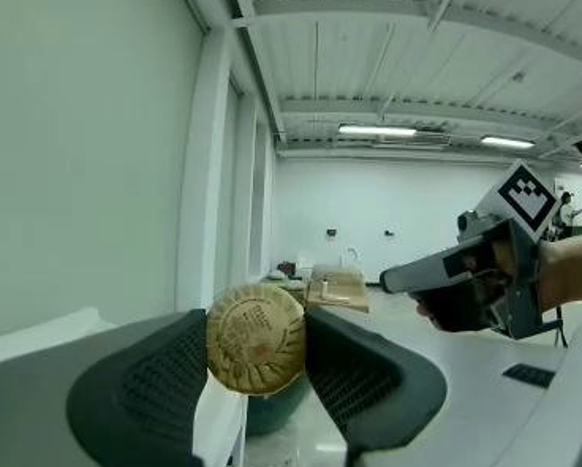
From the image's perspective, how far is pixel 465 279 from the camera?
0.650 feet

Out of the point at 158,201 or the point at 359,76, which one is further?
the point at 359,76

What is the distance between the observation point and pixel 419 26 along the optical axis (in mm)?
1361

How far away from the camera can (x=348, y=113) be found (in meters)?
2.97

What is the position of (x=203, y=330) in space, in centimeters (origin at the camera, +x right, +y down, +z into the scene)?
(-3.7, 4.3, 9.9)

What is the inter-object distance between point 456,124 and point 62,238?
490.3cm

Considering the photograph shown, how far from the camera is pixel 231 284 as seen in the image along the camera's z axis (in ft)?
7.53

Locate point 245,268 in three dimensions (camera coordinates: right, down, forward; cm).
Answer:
(-43.3, 34.7, 231.6)

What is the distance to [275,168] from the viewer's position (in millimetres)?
4565

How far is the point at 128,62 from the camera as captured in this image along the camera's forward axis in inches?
26.44

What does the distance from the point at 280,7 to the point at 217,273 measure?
2210 millimetres

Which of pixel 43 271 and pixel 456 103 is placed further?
pixel 456 103

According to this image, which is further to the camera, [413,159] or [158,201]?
[413,159]

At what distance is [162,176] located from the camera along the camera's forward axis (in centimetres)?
107.8

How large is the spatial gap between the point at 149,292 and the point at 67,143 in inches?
31.54

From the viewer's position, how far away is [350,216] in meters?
4.54

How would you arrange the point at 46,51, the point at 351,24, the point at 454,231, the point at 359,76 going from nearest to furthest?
1. the point at 46,51
2. the point at 351,24
3. the point at 359,76
4. the point at 454,231

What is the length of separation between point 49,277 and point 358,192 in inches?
180.21

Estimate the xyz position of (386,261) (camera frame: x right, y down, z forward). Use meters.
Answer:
(1.804, 0.559, 4.511)

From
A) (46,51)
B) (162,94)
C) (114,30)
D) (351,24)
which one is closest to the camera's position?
(46,51)

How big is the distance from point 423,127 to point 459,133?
812mm

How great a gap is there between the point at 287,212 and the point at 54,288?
417.0cm

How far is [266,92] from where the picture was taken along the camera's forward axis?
8.575 ft
